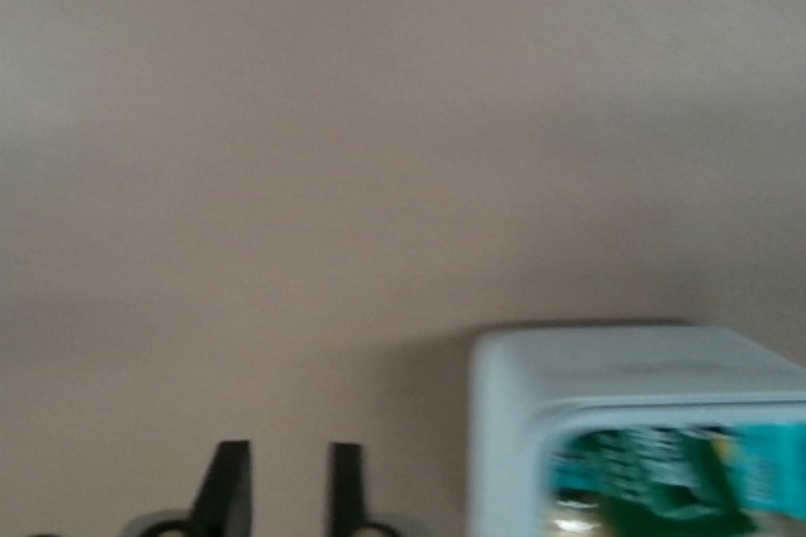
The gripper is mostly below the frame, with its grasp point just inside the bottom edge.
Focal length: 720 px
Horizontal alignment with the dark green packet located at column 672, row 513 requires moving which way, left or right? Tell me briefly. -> right
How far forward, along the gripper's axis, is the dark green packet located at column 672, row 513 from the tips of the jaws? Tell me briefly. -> About 11.8 cm, forward only.
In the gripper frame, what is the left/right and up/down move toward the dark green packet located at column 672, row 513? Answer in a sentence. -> It's 14.7 cm to the right and 5.6 cm down.
